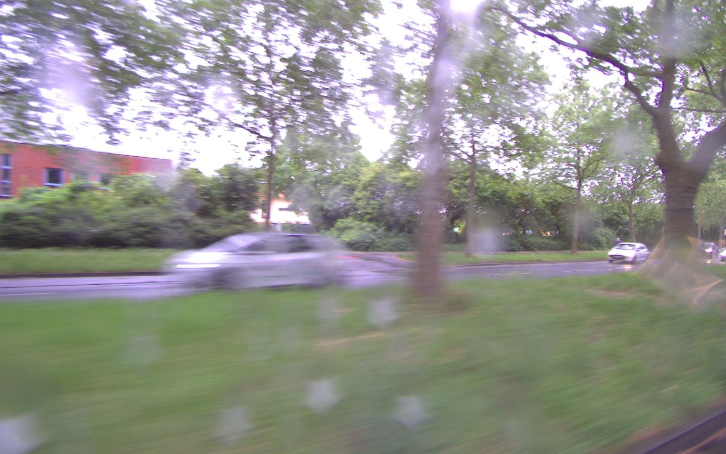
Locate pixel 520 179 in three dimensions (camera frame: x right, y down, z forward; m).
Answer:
(13.27, -3.88, 34.16)

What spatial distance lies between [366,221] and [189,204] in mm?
12059

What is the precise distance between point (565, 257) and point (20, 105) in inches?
1222

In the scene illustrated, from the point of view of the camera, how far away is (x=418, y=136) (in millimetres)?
6280

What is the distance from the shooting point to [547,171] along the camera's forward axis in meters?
30.6

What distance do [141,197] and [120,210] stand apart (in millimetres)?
3186

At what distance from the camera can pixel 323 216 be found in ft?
120

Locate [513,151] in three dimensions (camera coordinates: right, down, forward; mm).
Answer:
(10074, -4852, 27288)

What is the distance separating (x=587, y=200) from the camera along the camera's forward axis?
38.5 metres

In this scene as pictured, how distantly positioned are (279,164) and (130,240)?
24372mm

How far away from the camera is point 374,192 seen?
113 ft

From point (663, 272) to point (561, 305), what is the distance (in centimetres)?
669

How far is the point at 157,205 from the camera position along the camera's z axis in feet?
75.4

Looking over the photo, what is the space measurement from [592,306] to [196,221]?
20.7 metres

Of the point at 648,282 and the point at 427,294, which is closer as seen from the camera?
the point at 427,294

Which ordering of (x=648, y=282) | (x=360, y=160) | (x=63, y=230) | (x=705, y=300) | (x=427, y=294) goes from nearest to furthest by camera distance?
(x=427, y=294)
(x=705, y=300)
(x=648, y=282)
(x=63, y=230)
(x=360, y=160)

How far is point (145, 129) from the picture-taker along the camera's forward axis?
18.7 metres

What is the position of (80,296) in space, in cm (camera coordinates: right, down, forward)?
(-387, 91, 554)

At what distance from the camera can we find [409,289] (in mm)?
5818

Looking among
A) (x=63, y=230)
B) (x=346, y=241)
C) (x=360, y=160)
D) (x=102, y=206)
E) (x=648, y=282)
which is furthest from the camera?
(x=360, y=160)

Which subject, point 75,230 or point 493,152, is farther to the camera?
point 493,152

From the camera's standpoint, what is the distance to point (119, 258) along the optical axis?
44.9 feet

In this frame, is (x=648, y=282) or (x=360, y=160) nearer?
(x=648, y=282)
